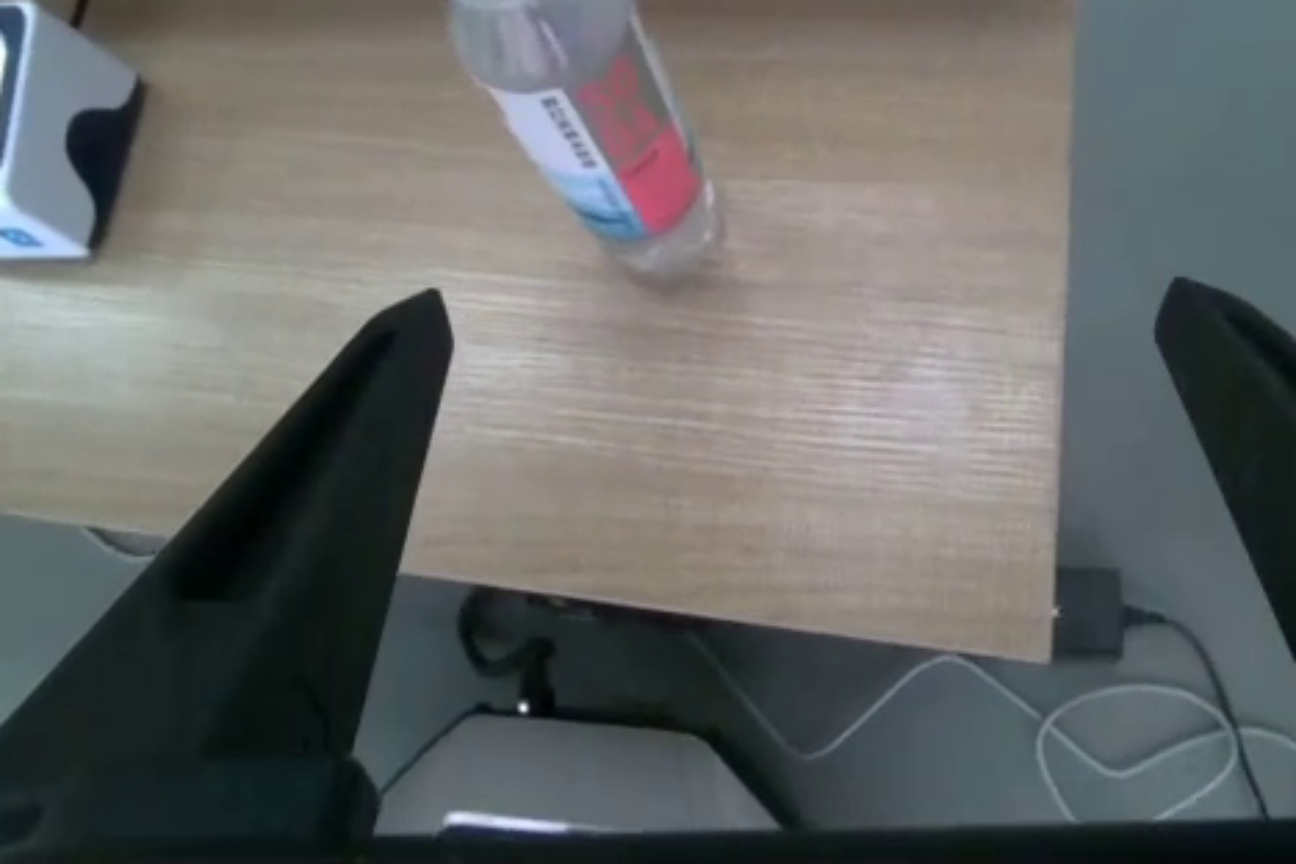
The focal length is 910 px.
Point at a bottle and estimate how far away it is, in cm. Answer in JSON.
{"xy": [555, 51], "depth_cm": 25.4}
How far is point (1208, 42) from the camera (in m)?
1.182
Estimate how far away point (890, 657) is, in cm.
102.8
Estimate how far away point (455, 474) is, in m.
0.397
